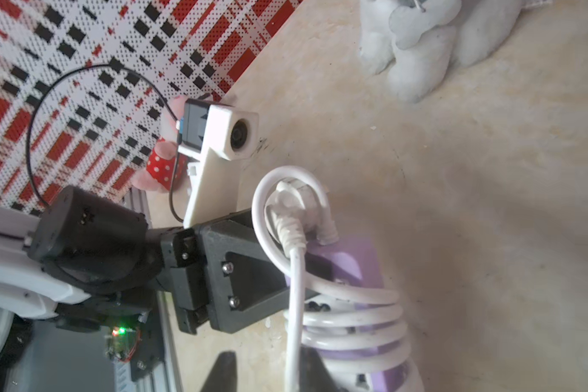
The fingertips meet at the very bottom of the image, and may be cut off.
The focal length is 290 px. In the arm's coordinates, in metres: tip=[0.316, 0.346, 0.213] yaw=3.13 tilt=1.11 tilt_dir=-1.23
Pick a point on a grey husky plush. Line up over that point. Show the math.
Grey husky plush: pixel (438, 10)
Where the gripper would land: (352, 384)
Offset right in the picture ~ 0.106 m
Offset up in the picture ~ 0.250 m
Picture right, in the arm's axes = (cos(yaw), sin(yaw)) = (cos(3.13), sin(3.13)) = (-1.000, 0.012)
Picture up, in the arm's axes = (-sin(yaw), cos(yaw)) = (-0.012, -1.000)
Move = offset right * picture right + offset up * picture up = 0.106 * (-1.000, 0.012) + 0.250 * (-0.012, -1.000) = (-0.109, -0.249) m
Goal = tip + move = (0.316, 0.346) + (-0.109, -0.249) = (0.207, 0.097) m
Length of the move = sqrt((-0.109)**2 + (-0.249)**2) = 0.272 m
Lined up before the move (within 0.02 m)? 0.272 >= 0.02, so no
